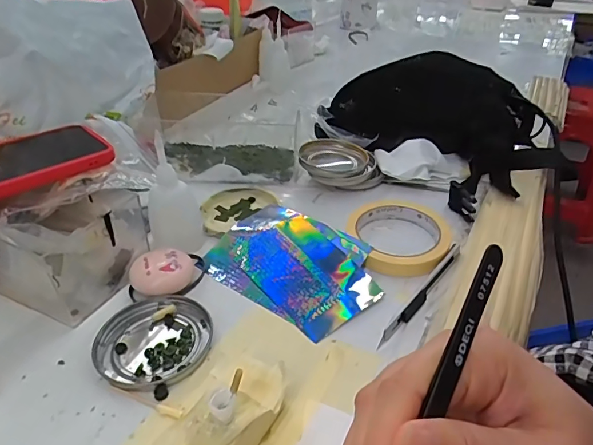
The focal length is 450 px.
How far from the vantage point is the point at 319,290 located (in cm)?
36.7

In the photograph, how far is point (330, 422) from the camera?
11.11 inches

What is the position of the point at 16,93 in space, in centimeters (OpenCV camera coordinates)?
(-26.1, -12.1, 44.2)

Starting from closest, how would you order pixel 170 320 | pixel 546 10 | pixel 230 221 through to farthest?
pixel 170 320, pixel 230 221, pixel 546 10

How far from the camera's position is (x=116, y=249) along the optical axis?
0.374 m

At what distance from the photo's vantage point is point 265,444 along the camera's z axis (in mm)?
271

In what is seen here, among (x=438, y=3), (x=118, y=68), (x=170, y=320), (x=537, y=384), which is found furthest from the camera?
(x=438, y=3)

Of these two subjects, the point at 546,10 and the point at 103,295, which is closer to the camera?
the point at 103,295

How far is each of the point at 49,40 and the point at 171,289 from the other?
0.270 m

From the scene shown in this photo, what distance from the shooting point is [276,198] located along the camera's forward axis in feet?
1.580

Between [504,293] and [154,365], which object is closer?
[154,365]

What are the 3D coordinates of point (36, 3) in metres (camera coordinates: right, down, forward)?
(-0.245, -0.207, 0.444)

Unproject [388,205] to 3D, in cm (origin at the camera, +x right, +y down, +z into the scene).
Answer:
(9.5, -1.7, 45.3)

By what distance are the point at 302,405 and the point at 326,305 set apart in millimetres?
85

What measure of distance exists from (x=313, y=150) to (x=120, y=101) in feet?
0.735

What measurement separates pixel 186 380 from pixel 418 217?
265 mm

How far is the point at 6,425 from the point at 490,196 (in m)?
0.465

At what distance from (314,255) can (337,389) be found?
125 mm

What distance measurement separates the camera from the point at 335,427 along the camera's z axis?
10.99 inches

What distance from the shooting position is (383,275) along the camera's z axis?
0.387 meters

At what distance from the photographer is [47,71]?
0.446 m

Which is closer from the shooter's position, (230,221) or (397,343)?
(397,343)

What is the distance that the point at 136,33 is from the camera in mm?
538
